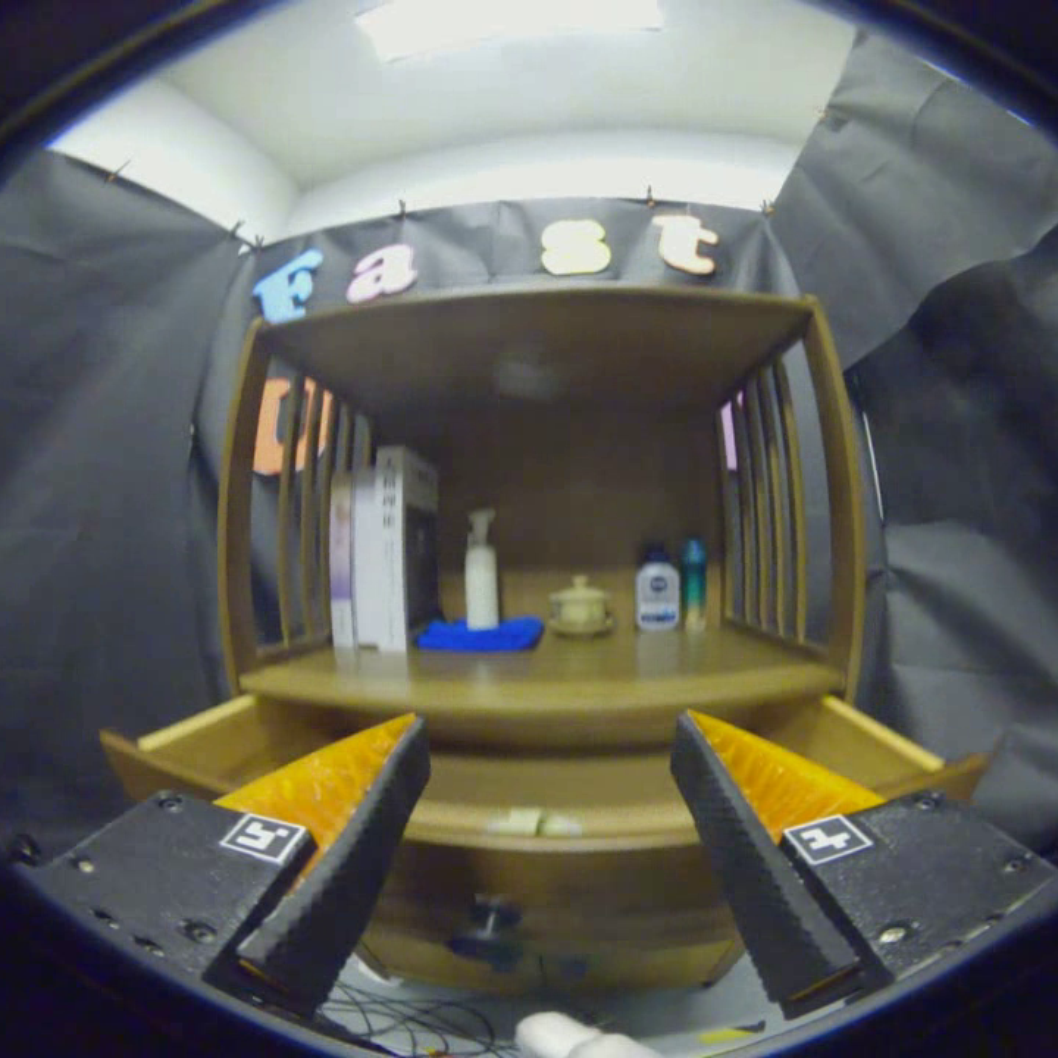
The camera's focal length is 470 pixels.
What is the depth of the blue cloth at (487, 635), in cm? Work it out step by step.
Real span ~ 15.0 cm
Edges: (417, 639), (542, 632)
Span in pixels = sqrt((542 - 417)**2 + (639 - 632)**2) = 125 px
Distance from the camera = focal length * real span / span in pixels = 470 * 15.0 / 125 = 56.4 cm
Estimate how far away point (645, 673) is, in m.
0.423
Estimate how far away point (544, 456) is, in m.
0.694
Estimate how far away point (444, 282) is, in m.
0.968
